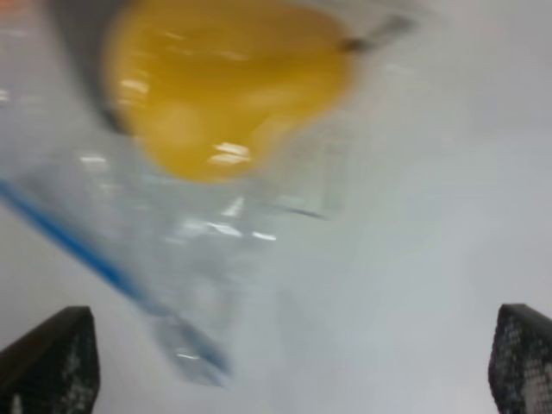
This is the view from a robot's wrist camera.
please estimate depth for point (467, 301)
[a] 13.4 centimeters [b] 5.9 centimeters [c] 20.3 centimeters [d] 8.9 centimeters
[c] 20.3 centimeters
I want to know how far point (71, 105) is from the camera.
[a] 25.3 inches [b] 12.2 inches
[b] 12.2 inches
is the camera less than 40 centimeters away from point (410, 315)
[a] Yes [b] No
[a] Yes
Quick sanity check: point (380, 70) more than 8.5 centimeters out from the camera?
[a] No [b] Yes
[b] Yes
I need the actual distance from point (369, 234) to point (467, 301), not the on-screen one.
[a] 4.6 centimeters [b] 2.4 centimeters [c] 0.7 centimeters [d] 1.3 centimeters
[a] 4.6 centimeters
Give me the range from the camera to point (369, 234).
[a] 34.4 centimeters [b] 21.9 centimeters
[b] 21.9 centimeters
